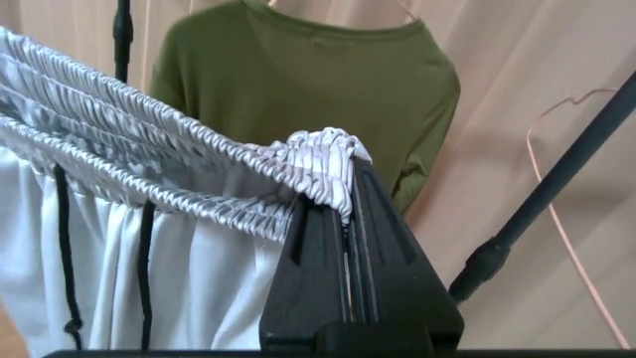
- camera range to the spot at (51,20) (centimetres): 94.4
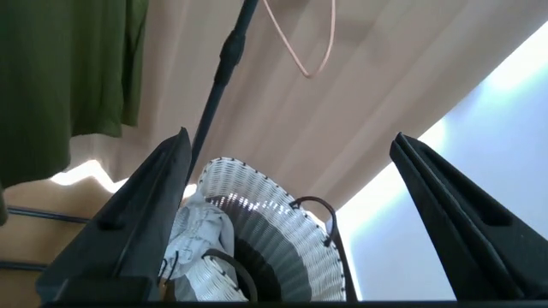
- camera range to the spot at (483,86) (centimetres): 81.2
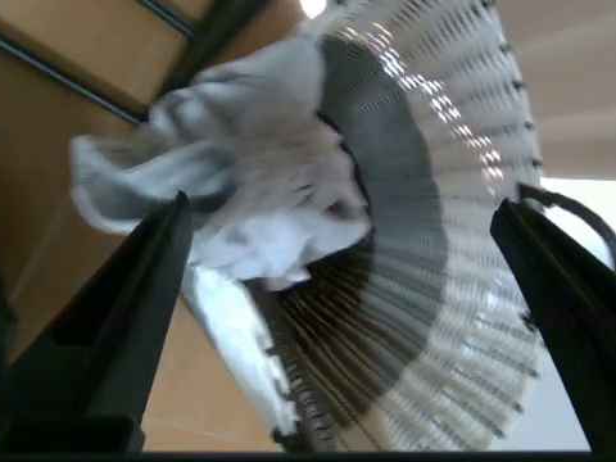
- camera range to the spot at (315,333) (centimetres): 68.3
